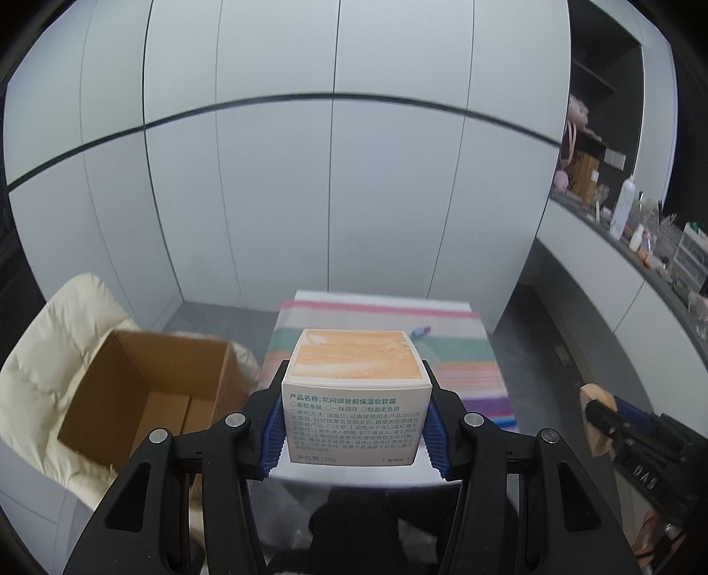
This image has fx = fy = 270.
more distant: the point at (149, 228) or the point at (389, 425) = point at (149, 228)
the white cream box at (356, 398)/the cardboard box at (151, 389) farther from lens = cardboard box
the point at (396, 397) distance from viewpoint (centimeters) = 8.9
farthest of the point at (188, 208) and the point at (571, 210) = point at (188, 208)
the point at (190, 215) z distance from camera (centimeters) = 106.2
the point at (372, 205) z-depth (centimeters) = 99.1
